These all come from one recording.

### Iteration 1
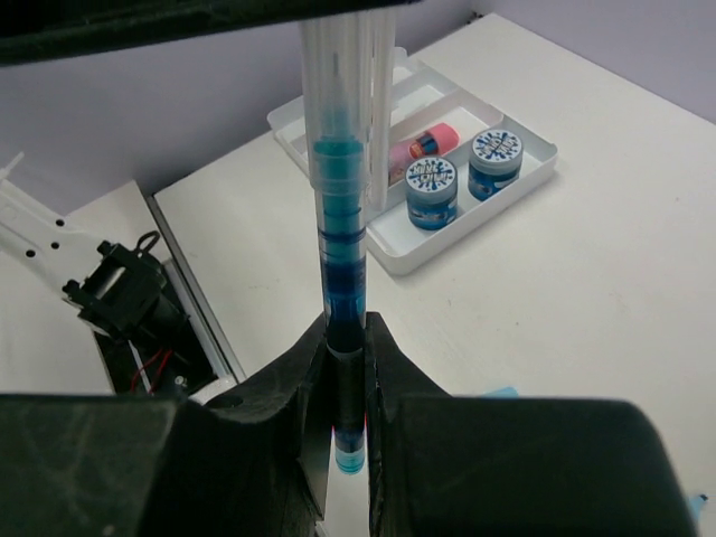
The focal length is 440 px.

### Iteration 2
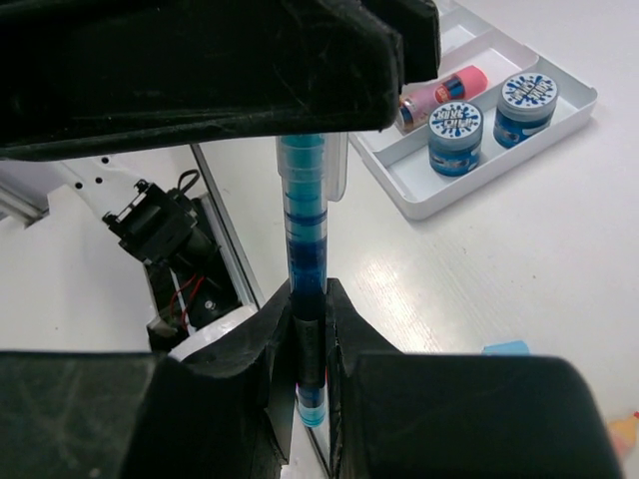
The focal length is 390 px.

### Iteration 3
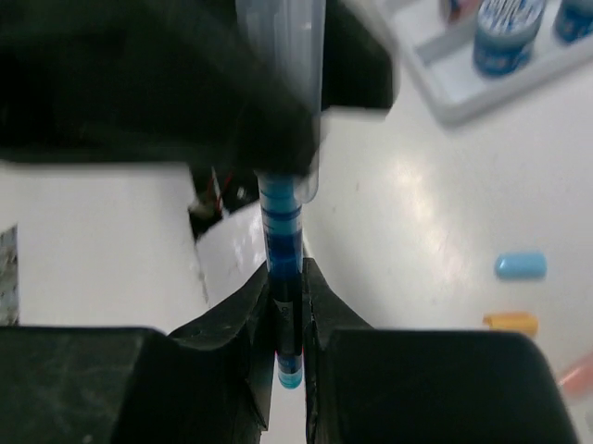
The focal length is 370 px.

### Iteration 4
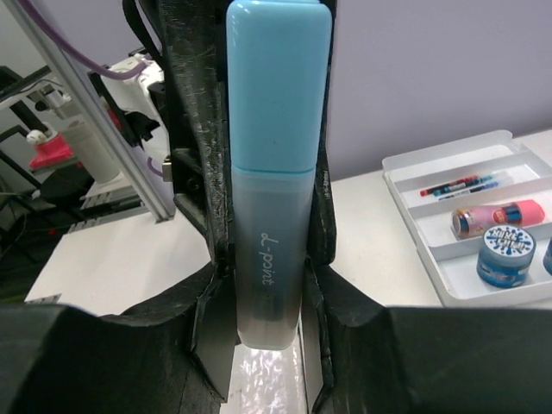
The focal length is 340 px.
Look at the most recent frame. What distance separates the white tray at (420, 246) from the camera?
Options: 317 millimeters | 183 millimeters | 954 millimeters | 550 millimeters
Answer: 550 millimeters
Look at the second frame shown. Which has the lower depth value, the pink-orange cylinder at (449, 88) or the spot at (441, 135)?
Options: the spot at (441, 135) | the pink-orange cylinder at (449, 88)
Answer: the spot at (441, 135)
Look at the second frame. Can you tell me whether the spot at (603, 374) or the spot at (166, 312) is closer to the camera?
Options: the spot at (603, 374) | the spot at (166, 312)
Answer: the spot at (603, 374)
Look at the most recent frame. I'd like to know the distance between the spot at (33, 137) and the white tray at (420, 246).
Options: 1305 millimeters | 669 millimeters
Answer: 1305 millimeters
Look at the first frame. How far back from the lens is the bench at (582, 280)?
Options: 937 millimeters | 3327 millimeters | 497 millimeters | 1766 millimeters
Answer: 497 millimeters
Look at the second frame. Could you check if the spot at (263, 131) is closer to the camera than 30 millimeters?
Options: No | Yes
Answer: No
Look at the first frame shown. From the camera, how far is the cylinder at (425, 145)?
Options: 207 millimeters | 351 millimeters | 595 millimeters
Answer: 595 millimeters
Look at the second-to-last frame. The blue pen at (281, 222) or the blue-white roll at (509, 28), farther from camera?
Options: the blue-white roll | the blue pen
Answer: the blue-white roll
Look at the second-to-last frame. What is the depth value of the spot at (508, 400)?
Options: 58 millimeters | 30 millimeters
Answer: 30 millimeters
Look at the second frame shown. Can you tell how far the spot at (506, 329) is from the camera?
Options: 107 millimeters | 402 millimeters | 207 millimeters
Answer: 402 millimeters
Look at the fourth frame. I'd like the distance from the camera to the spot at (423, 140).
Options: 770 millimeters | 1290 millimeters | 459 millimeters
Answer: 770 millimeters
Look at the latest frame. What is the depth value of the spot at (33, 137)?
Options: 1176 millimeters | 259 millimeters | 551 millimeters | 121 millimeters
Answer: 1176 millimeters
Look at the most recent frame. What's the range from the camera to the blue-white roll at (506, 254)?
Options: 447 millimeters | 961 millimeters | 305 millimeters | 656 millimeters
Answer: 447 millimeters
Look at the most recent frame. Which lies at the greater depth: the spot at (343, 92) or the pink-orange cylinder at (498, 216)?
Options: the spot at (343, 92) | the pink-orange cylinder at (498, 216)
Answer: the spot at (343, 92)
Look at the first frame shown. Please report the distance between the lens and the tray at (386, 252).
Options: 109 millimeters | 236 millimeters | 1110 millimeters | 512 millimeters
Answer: 512 millimeters
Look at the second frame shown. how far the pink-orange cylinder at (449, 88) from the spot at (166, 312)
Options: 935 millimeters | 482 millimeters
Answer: 482 millimeters
